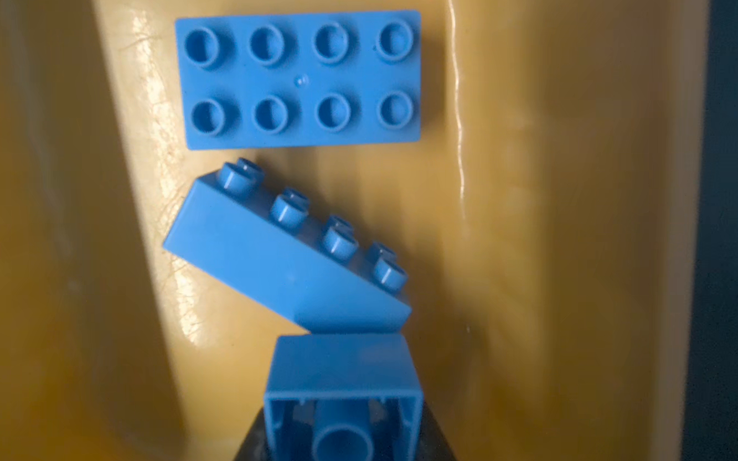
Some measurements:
Seen from the camera, of the point at column 715, row 84 and the held blue brick @ column 341, row 365 the further one is the point at column 715, row 84.
The camera is separated from the point at column 449, row 1 by 115 mm.
The actual distance between the tilted blue brick @ column 287, row 250 and the point at column 509, row 19 is close to 92 mm.
The estimated depth of the tilted blue brick @ column 287, row 250 from the camera is 93 mm.
The distance of the point at column 715, row 84 from the held blue brick @ column 341, row 365 is about 149 mm.
